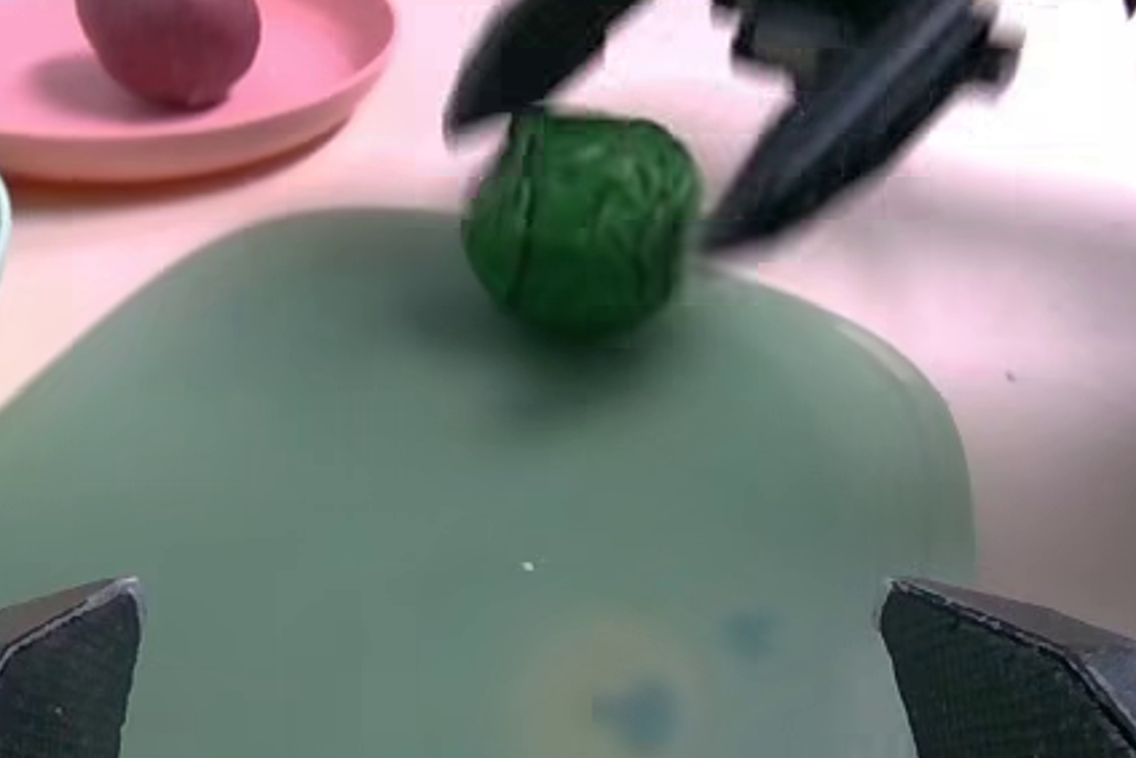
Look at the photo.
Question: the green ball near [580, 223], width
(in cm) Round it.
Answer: approx. 5 cm

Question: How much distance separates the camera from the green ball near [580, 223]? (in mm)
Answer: approx. 238 mm

